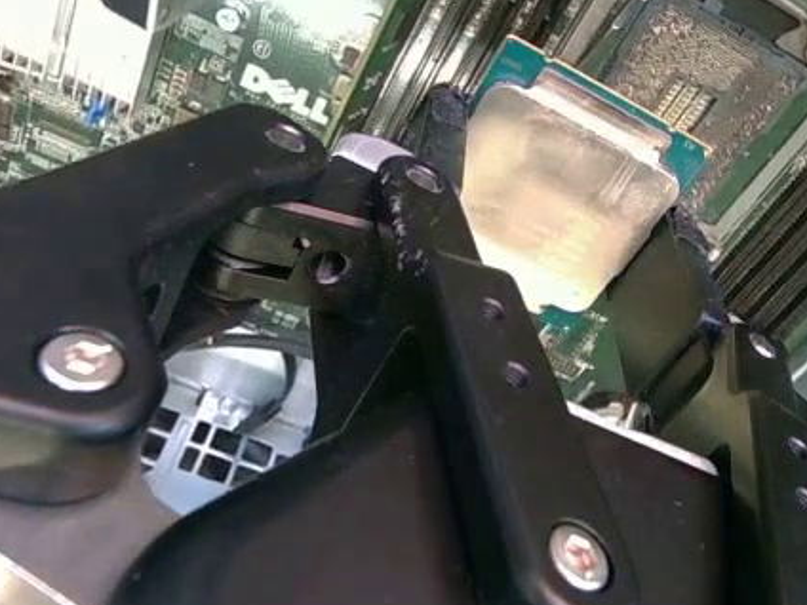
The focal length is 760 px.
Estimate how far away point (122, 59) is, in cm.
20.3
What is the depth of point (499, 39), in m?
0.202
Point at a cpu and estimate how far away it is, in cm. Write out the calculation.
Location: (568, 185)
Opposite edges: (467, 136), (642, 241)
Apparent size = √((642 - 467)² + (241 - 136)²) = 204 px
Actual size ≈ 4.1 cm
Depth = focal length · actual size / apparent size = 760 · 4.1 / 204 = 15.3 cm
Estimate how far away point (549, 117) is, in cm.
13.8
